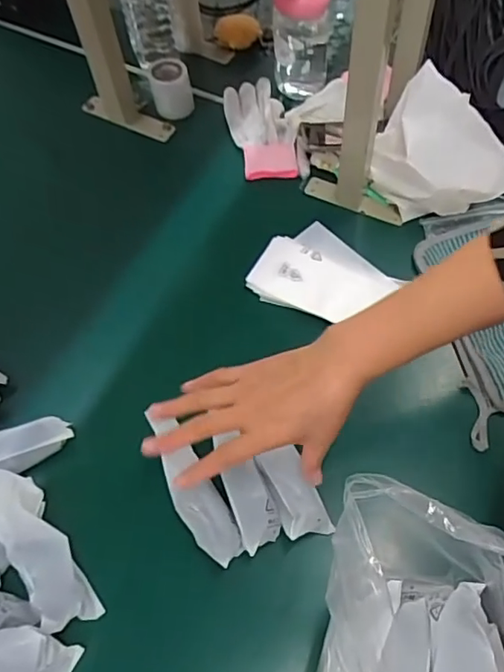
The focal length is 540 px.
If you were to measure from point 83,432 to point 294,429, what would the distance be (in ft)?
0.874

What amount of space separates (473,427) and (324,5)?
551mm

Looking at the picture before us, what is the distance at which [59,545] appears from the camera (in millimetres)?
473

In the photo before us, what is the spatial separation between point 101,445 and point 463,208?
19.83 inches

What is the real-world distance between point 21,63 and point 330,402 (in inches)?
29.60

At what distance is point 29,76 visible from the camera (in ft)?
2.858

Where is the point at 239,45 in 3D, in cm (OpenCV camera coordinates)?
(-0.7, -41.3, 85.7)

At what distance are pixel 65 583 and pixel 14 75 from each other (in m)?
0.719

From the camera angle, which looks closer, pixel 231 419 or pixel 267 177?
pixel 231 419

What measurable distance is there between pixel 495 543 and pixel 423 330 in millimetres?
192

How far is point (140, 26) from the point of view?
809mm

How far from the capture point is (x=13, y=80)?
0.862m

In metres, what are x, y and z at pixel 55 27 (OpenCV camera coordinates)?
(-0.294, -0.469, 0.968)

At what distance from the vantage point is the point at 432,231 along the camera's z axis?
648 mm

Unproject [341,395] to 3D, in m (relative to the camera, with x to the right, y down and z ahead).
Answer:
(0.071, 0.049, 0.406)

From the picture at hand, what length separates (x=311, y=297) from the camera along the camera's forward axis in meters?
0.612

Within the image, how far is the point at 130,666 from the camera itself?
0.441 metres

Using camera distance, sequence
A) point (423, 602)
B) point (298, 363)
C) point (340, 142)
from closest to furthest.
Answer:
point (423, 602) → point (298, 363) → point (340, 142)

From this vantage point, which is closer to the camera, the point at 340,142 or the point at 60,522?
the point at 60,522

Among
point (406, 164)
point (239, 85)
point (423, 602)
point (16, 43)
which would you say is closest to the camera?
point (423, 602)

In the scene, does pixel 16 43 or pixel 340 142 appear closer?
pixel 340 142

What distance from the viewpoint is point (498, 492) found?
1.576ft

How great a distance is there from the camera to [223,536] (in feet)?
1.511
